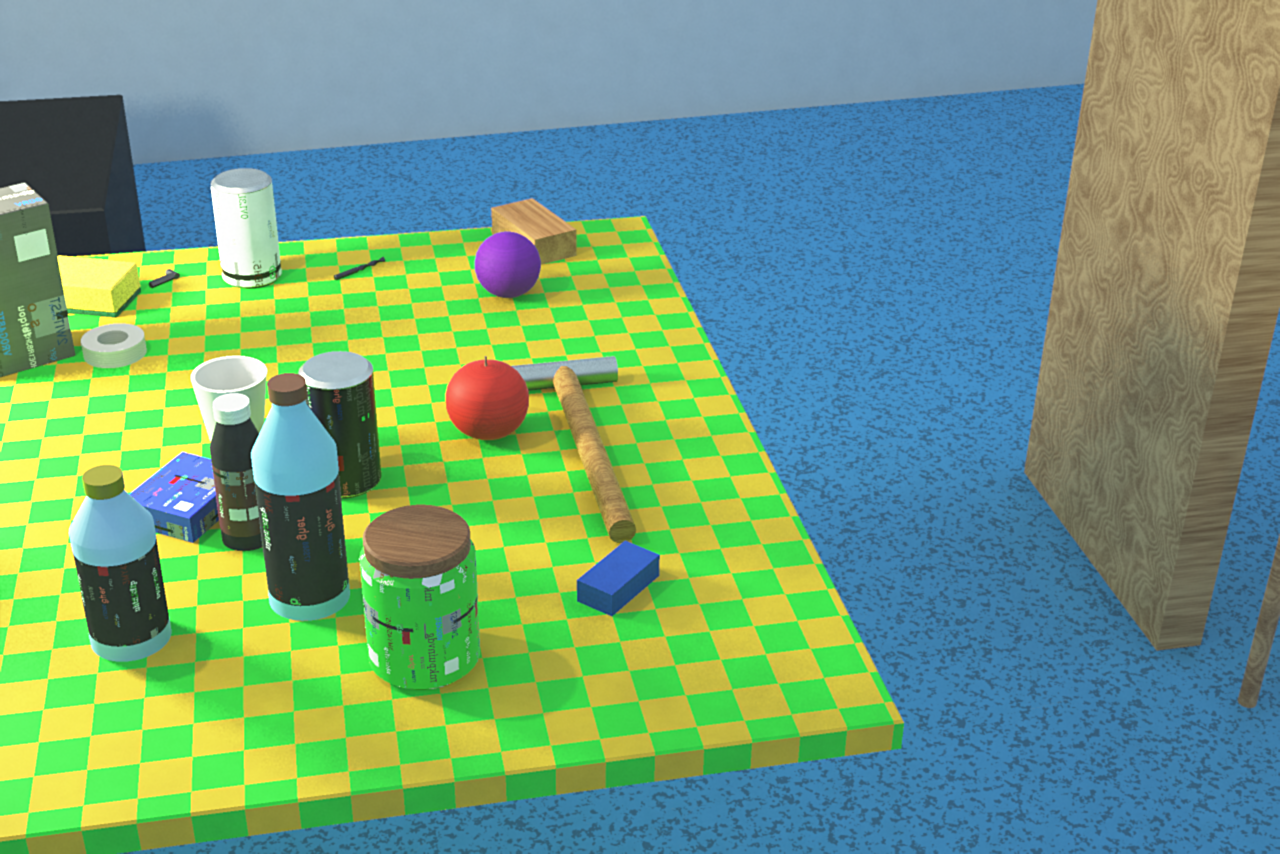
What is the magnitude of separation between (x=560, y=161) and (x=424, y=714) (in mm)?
3238

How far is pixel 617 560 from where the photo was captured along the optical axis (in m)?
1.43

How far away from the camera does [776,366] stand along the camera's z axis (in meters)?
3.47

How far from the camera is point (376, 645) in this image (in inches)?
51.29

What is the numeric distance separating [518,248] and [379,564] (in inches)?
26.34

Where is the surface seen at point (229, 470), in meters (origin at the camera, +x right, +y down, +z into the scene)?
(-0.348, 0.037, 1.428)

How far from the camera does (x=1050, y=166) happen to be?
4414 mm

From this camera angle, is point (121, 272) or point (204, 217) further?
point (204, 217)

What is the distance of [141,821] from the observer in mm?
1191

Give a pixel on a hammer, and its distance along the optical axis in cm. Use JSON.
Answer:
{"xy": [587, 431], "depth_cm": 160.3}

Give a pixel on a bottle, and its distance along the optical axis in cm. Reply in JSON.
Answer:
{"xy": [235, 472], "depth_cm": 142.9}

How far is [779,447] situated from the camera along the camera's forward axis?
3.19 metres

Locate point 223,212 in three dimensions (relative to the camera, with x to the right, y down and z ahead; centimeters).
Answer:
(-46.0, -23.7, 186.1)

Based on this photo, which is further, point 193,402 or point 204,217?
point 204,217

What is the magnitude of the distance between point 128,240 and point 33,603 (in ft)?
6.76

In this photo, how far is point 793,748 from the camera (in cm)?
128.3

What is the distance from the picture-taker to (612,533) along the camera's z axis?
4.858 ft

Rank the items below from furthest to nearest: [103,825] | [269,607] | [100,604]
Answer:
[269,607] > [100,604] > [103,825]

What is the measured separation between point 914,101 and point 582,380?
3334mm
